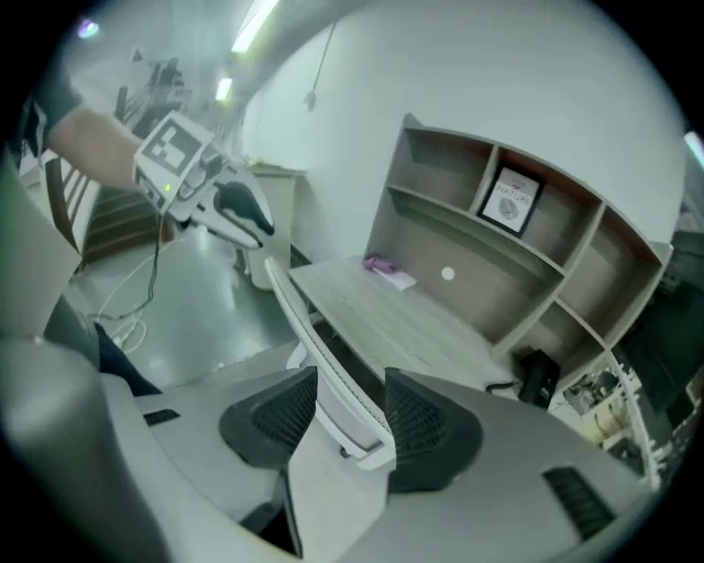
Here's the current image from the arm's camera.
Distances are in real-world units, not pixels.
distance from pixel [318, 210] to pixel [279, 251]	15.8 inches
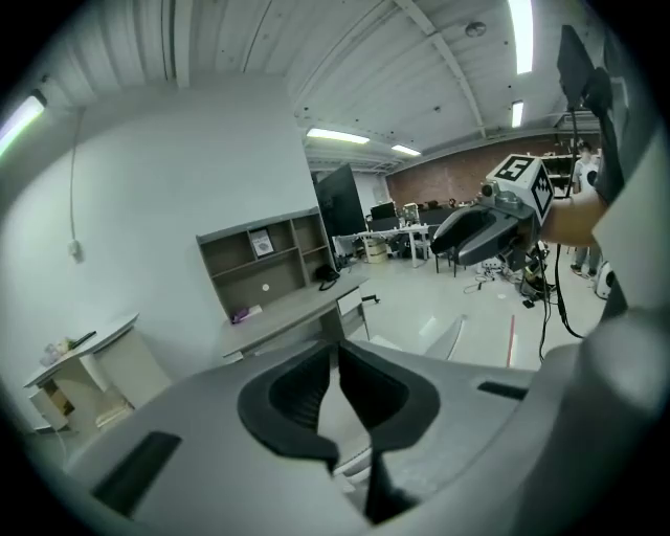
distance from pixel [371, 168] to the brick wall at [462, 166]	116.1 inches
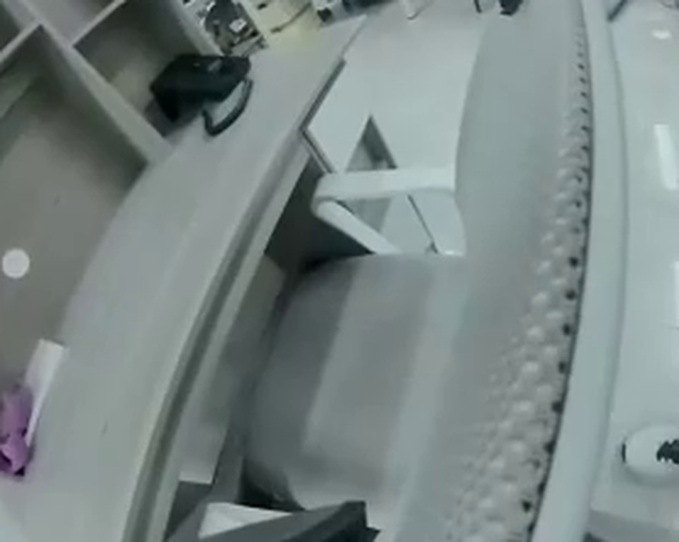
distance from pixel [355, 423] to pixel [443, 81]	70.2 inches
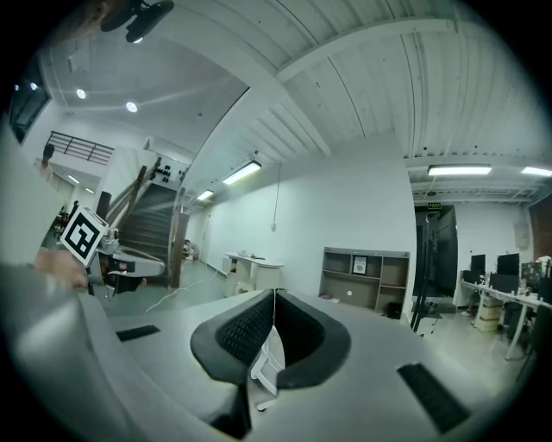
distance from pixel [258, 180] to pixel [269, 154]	29.6 inches
